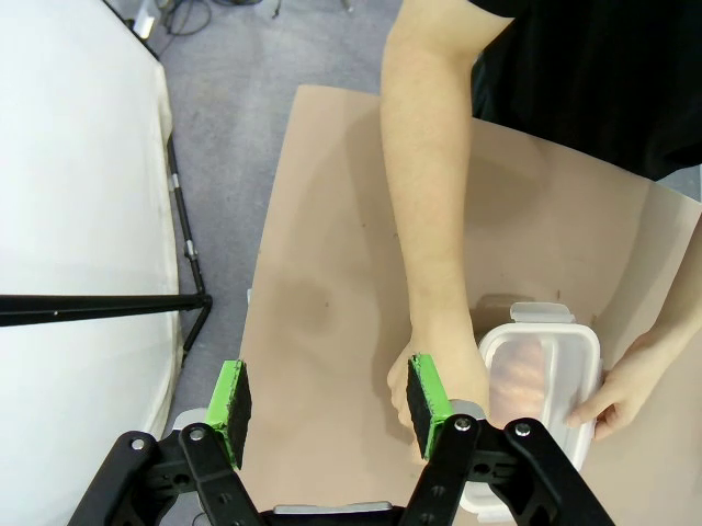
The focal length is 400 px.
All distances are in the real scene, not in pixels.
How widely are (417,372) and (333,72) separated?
1747mm

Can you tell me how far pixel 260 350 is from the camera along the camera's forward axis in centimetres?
39.2

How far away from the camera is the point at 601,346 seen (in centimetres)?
38.8

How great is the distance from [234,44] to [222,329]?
4.346 ft

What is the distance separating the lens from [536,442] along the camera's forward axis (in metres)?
0.091

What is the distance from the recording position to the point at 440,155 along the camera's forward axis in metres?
0.278

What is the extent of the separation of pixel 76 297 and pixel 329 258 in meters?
0.455

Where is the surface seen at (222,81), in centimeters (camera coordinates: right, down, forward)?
(-55.1, -87.1, 162.7)

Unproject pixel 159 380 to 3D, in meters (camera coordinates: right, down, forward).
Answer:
(-0.692, 0.413, 1.362)

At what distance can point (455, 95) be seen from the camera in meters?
0.275

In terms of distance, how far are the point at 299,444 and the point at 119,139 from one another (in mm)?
1272

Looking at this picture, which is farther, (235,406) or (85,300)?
(85,300)

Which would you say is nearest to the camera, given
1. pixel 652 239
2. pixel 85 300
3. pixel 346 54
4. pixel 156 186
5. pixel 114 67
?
pixel 652 239

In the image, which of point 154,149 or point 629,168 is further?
point 154,149

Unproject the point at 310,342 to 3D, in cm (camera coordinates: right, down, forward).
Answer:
(-3.1, 7.1, 39.2)

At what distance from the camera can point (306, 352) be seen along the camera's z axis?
15.40 inches

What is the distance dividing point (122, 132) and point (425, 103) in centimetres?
132.7

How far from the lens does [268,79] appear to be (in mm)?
1623

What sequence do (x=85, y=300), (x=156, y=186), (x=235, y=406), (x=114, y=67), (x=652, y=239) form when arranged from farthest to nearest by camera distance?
(x=156, y=186)
(x=114, y=67)
(x=85, y=300)
(x=652, y=239)
(x=235, y=406)

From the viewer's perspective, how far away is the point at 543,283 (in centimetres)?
39.4

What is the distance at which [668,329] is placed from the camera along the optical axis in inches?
11.34

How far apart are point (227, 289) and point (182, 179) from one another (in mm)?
525

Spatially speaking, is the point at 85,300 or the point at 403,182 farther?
the point at 85,300
